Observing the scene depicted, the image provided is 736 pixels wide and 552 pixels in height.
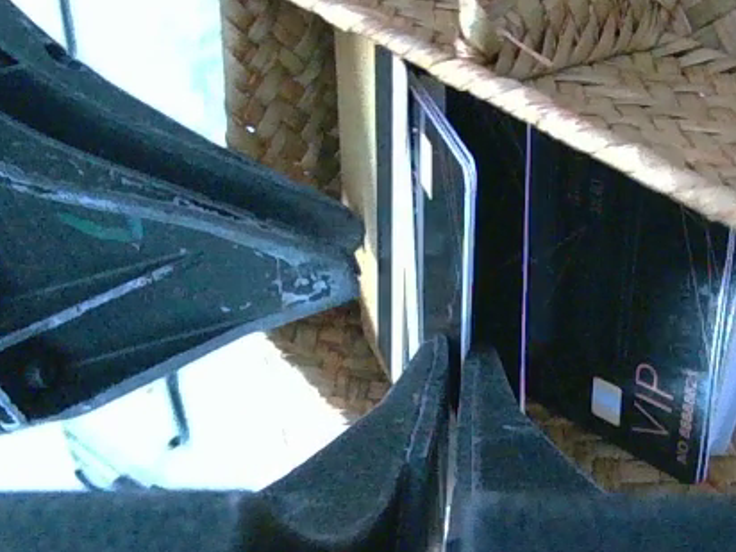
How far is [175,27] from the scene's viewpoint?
1.150ft

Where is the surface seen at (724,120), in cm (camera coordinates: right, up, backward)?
(5.8, 2.5, -11.9)

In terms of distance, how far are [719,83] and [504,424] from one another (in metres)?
0.080

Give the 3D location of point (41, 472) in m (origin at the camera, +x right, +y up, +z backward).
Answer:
(-0.347, -0.212, -0.904)

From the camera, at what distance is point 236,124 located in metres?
0.198

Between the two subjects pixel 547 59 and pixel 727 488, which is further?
pixel 727 488

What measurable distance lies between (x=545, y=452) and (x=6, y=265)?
137 mm

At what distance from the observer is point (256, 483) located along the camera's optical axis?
1.524 ft

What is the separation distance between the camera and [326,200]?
0.639ft

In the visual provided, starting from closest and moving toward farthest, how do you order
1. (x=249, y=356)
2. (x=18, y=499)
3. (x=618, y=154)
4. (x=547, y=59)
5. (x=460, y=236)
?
1. (x=18, y=499)
2. (x=618, y=154)
3. (x=547, y=59)
4. (x=460, y=236)
5. (x=249, y=356)

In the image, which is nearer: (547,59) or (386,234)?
(547,59)

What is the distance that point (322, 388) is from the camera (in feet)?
0.697

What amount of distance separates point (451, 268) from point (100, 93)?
9.2 cm

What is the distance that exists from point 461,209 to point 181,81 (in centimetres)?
25.5

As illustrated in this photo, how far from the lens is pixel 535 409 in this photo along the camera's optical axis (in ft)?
0.645

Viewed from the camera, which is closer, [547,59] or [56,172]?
[547,59]

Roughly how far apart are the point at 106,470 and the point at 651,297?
0.742 meters

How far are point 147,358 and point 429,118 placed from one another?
9.0 cm

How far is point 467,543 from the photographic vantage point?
0.032m

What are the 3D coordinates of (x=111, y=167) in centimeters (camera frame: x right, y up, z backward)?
(-5.1, 2.2, -16.7)

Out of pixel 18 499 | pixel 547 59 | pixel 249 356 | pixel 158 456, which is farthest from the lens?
pixel 158 456

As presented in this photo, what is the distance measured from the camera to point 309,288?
0.186m

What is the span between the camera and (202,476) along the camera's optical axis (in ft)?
1.788
